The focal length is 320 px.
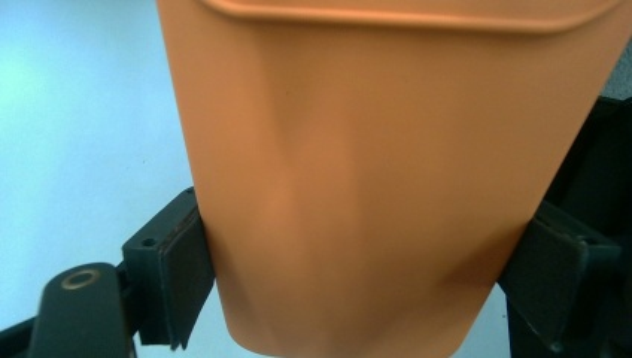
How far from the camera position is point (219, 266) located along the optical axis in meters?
0.077

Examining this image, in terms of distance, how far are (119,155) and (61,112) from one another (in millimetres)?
48

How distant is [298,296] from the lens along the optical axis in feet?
0.261

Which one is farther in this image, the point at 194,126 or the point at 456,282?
the point at 456,282

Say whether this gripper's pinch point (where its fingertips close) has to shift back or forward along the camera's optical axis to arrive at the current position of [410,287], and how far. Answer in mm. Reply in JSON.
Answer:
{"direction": "back", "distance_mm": 36}

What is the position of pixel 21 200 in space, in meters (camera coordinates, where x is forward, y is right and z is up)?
(0.176, -0.162, -0.012)

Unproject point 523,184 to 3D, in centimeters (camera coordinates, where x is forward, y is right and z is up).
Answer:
(6.0, 3.9, -0.1)

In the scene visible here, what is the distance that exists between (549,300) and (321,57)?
0.063 metres

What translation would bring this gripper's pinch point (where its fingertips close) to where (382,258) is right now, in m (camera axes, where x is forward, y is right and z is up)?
(-0.042, 0.005, -0.010)

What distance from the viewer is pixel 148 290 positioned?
0.058m

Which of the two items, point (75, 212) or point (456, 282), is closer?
point (456, 282)

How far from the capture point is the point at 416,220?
0.065 meters

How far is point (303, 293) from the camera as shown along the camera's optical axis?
79mm

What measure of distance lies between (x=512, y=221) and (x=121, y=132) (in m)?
0.199

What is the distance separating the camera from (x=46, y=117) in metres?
0.190

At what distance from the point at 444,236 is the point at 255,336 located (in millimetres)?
61

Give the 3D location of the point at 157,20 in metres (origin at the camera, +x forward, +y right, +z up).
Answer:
(0.209, -0.103, 0.103)

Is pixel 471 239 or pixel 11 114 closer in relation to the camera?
pixel 471 239

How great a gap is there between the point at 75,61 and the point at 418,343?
9.50 inches

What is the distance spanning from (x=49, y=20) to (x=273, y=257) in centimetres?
24.4

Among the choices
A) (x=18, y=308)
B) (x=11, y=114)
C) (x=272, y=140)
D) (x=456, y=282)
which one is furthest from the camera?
(x=11, y=114)

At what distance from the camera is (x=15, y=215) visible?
17.4 cm

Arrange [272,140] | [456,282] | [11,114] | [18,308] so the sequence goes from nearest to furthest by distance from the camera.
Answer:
[272,140] → [456,282] → [18,308] → [11,114]

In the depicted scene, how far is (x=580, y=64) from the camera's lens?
0.047 metres

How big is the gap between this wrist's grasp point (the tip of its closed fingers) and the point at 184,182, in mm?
105

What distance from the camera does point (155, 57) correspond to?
20.0 cm

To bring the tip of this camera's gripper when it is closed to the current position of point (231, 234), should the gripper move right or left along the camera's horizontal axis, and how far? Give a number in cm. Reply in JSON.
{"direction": "left", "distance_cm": 2.8}
